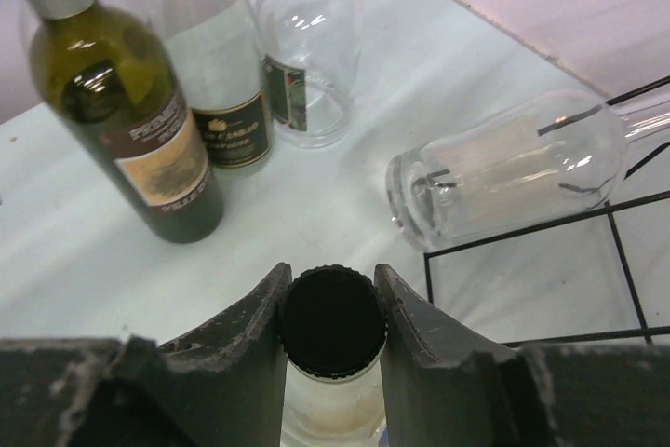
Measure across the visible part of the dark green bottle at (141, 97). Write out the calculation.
True size ≈ 6.8 cm
Opposite edges: (84, 145), (173, 72)
Apparent size = √((173 − 84)² + (145 − 72)²) = 115 px
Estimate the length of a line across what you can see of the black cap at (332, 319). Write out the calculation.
True size ≈ 2.9 cm
Opposite edges: (332, 265), (332, 378)
Apparent size = 378 − 265 = 113 px
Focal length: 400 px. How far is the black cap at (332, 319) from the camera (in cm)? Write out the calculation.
Distance = focal length × true size / apparent size = 400 × 2.9 / 113 = 10.3 cm
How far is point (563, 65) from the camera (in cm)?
53.2
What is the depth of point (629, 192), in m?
0.431
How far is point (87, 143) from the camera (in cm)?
23.7
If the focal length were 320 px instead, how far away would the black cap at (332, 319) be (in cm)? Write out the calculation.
Distance = focal length × true size / apparent size = 320 × 2.9 / 113 = 8.2 cm
